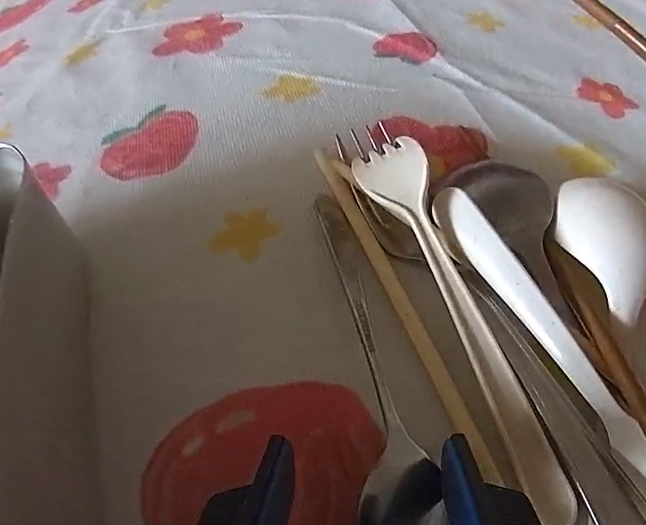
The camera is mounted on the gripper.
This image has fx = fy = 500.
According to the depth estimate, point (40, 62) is 30.0 centimetres from the camera.
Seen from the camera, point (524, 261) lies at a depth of 14.4 centimetres.
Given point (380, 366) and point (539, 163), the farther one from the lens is point (539, 163).
